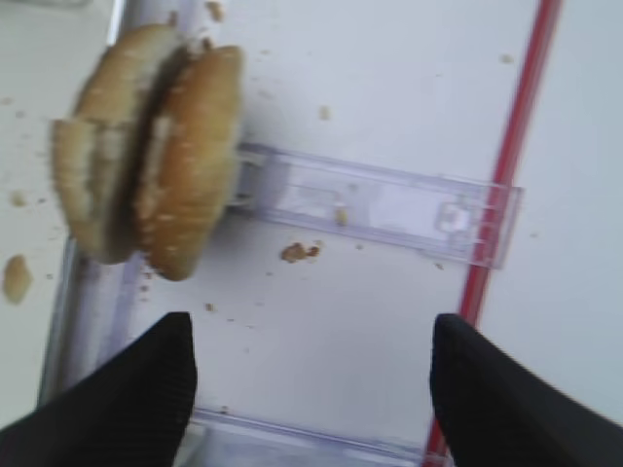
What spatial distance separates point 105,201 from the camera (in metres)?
0.149

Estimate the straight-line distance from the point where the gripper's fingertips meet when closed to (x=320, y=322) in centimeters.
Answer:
10.9

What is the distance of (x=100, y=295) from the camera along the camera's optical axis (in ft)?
0.766

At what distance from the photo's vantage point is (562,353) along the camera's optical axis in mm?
221

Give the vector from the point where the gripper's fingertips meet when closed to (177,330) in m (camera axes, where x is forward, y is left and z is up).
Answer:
(-0.010, 0.031, 0.007)

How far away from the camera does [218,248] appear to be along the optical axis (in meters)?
0.229

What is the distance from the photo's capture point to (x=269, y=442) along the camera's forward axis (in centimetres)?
23.2

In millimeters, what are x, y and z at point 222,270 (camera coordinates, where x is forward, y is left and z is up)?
(229, 44, -25)

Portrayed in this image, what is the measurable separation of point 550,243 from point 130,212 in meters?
0.180

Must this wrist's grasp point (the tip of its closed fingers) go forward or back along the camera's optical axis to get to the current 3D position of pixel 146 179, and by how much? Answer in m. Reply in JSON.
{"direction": "forward", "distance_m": 0.036}

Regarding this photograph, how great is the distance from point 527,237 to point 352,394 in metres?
0.110

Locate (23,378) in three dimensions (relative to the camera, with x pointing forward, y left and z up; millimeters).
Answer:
(236, 143, -79)

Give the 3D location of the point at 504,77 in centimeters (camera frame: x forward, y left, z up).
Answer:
(21.6, -8.6, 6.4)

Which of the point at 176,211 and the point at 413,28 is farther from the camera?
the point at 413,28

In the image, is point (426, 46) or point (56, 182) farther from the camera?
point (426, 46)

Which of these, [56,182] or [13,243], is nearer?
[56,182]

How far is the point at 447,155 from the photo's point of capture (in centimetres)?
21.9

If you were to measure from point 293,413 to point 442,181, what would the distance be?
131mm

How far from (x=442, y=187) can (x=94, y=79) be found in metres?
0.149

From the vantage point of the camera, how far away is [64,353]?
0.233m

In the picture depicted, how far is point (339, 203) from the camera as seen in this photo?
0.733 feet

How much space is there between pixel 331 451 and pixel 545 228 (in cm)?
14.6

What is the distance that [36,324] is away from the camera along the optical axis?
0.234m

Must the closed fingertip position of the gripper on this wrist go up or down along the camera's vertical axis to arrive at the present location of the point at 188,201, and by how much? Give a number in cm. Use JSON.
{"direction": "up", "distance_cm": 3.8}

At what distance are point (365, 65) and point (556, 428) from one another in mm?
180
